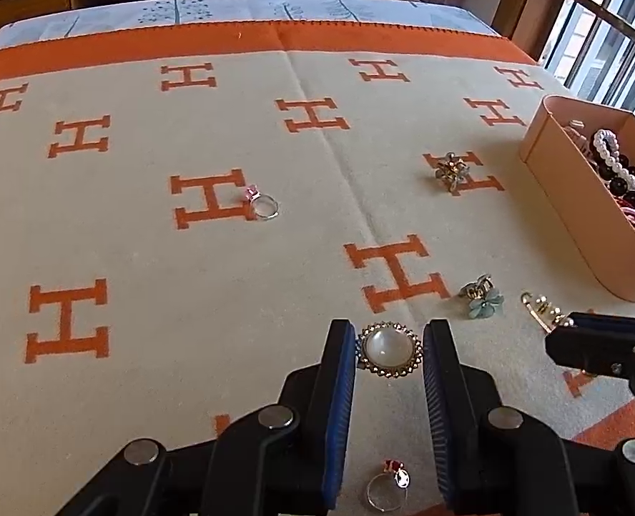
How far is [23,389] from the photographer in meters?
0.164

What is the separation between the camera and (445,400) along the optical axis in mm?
86

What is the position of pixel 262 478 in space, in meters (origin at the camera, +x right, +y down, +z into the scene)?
(-0.010, 0.037, 0.068)

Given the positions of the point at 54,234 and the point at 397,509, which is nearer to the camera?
the point at 397,509

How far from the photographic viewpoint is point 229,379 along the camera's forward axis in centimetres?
18.6

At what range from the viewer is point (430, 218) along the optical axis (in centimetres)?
26.3

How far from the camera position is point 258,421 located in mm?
82

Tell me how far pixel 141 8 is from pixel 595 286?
21.04 inches

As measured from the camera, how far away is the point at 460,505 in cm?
6.8

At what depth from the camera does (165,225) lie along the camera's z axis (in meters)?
0.235

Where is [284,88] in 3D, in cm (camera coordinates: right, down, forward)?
(-2.9, -13.6, 33.7)

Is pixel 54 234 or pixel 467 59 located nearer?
pixel 54 234

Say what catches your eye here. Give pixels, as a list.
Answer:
- round brooch (390, 348)

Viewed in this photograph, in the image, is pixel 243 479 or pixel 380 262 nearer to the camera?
pixel 243 479

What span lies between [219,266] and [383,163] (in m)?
0.136

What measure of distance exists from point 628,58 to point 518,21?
10.96 inches

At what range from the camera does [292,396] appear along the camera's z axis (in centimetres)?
9.4

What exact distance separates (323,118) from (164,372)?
21.7 cm
